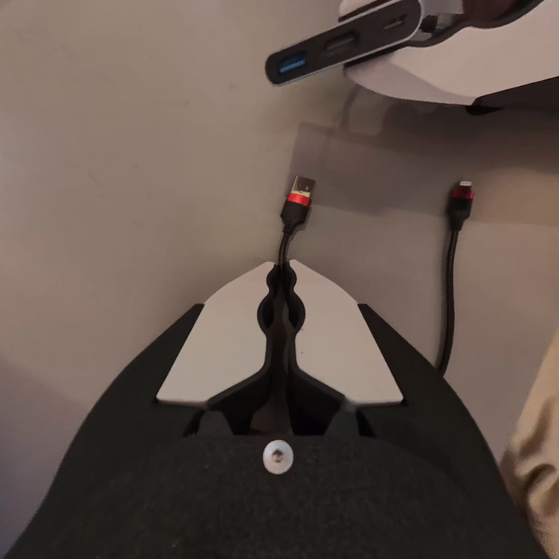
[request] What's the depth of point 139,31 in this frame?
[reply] 180 mm
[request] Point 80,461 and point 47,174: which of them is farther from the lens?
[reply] point 47,174
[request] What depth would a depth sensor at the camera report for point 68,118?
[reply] 165 mm
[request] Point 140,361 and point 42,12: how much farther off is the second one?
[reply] 110 mm
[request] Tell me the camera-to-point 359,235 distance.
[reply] 152 mm
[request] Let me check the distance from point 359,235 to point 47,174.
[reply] 195 mm
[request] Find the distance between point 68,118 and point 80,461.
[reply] 204 mm
